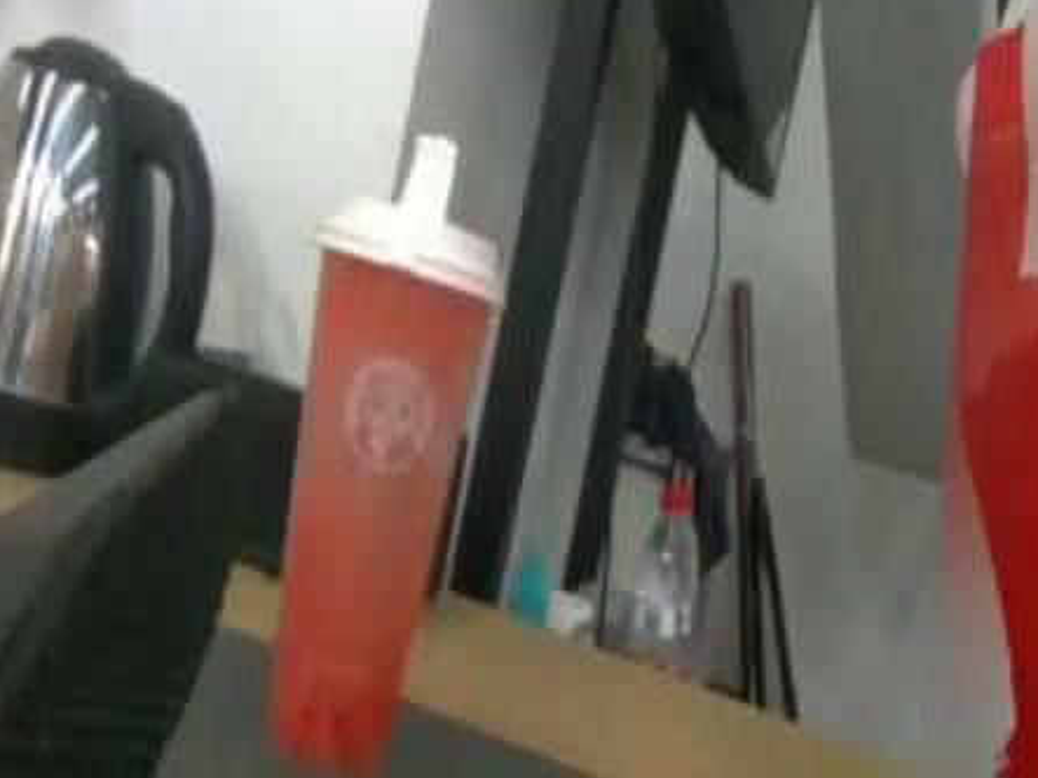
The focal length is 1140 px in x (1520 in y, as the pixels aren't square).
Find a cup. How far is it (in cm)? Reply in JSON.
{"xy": [413, 284], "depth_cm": 48.2}
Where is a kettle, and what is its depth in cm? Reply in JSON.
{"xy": [29, 347], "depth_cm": 80.7}
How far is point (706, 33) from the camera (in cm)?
98.3
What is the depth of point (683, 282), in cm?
293.6
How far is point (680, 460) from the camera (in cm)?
202.3
